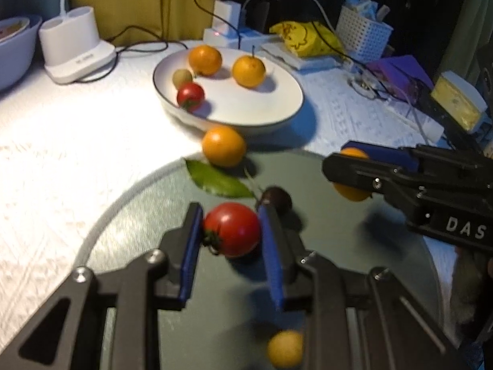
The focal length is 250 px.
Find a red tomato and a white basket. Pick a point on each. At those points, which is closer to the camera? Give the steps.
Red tomato: at (232, 228), depth ≈ 10.6 cm
White basket: at (366, 38), depth ≈ 41.4 cm
Depths: 10.6 < 41.4
Closer: red tomato
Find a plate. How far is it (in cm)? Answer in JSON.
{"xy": [263, 108], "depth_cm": 28.4}
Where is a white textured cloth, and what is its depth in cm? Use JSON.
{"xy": [38, 177], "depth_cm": 16.7}
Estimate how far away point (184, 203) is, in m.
0.183
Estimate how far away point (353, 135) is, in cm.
28.9
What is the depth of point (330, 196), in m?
0.211
